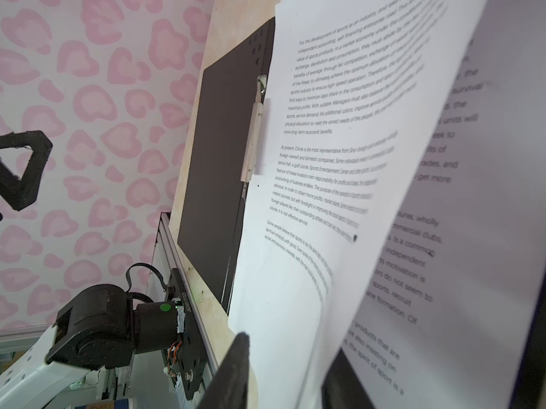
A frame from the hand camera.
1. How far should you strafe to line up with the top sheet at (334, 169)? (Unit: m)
0.037 m to the right
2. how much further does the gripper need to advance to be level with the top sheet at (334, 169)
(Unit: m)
approx. 0.100 m
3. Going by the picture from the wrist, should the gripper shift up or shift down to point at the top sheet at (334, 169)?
up
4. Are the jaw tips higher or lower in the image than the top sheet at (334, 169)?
lower
